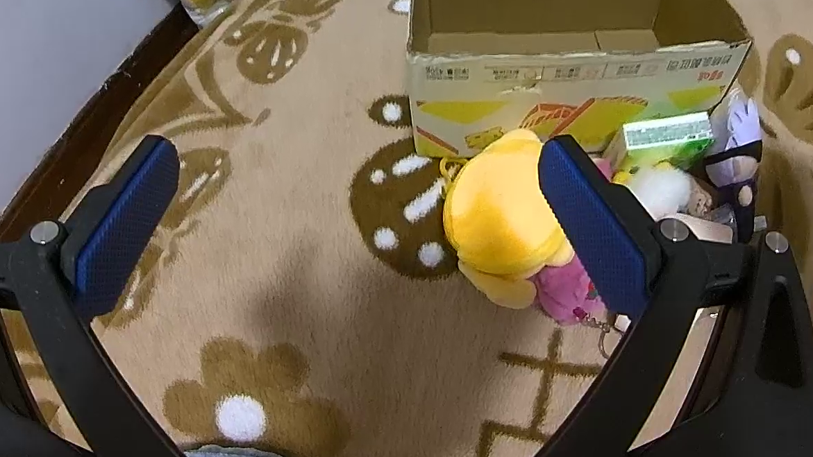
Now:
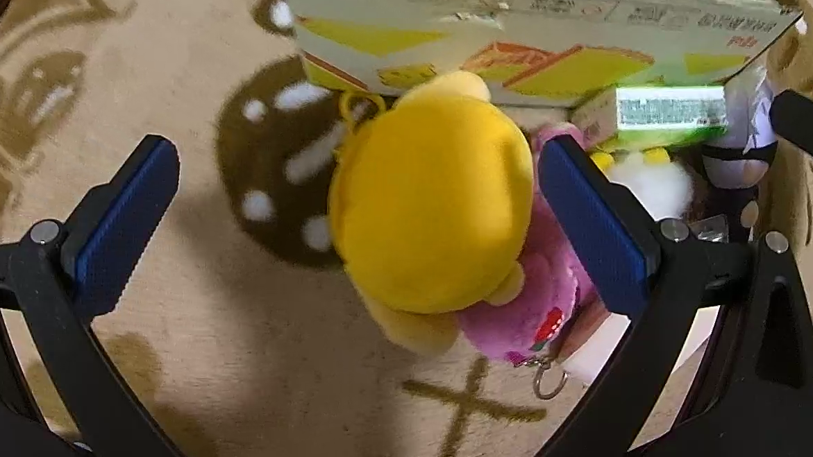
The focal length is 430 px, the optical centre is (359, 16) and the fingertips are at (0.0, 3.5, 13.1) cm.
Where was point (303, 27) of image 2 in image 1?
[419, 109]
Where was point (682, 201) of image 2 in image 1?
[681, 197]
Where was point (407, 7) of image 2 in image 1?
[483, 87]
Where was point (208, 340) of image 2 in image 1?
[348, 343]
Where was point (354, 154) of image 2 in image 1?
[454, 187]
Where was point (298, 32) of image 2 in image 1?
[414, 115]
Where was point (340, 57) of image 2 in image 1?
[442, 129]
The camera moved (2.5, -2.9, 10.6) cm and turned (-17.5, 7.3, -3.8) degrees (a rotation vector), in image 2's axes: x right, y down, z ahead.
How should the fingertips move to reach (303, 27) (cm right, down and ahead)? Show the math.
Same point in image 1: (419, 109)
Lens distortion: small
With the camera's turn undone = (419, 109) rotated by (17.5, -7.3, 3.8) degrees = (361, -22)
Disparity in x = 361 − 303 = 58 px
Pixels from centre = 361 − 359 = 2 px
Depth = (focal length × move right − pixels from centre × move ahead) / disparity = (430 × 2.5 − 2 × 10.6) / 58 = (1075 − 21.2) / 58 = 1053.8 / 58 = 18.2 cm
Right of the camera = (x − centre x) × depth / focal length = (303 − 359) × 18.2 / 430 = -2.4 cm
Down from the camera = (y − centre y) × depth / focal length = (27 − 16) × 18.2 / 430 = 0.5 cm
From the fingertips = (right, down, depth) − fingertips = (-2.4, 0.5, 18.2) − (0.0, 3.5, 13.1) = (-2.4, -3.0, 5.1) cm
Between the fingers? no
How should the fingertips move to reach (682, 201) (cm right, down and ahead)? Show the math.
Same point in image 1: (681, 197)
Lens distortion: too large to triangulate
Depth by eye ≈ 14.3 cm
Right of the camera ≈ 15.1 cm
Down from the camera ≈ 8.6 cm
From the fingertips = (right, down, depth) − fingertips = (15.1, 8.6, 14.3) − (0.0, 3.5, 13.1) = (15.1, 5.1, 1.2) cm
Between the fingers? no
